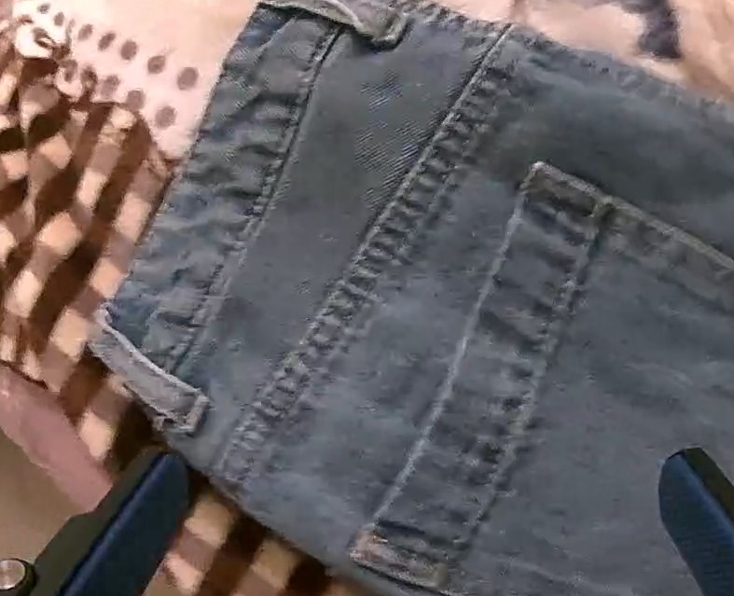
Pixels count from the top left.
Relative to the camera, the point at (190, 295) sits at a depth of 19.3 cm.
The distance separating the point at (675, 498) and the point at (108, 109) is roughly 24.7 cm.
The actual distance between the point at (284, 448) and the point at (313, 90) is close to 12.0 cm.
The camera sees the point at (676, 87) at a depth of 15.7 cm.
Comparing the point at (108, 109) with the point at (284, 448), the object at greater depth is the point at (108, 109).
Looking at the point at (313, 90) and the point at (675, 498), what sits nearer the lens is the point at (675, 498).
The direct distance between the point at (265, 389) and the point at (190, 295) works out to 4.2 cm.
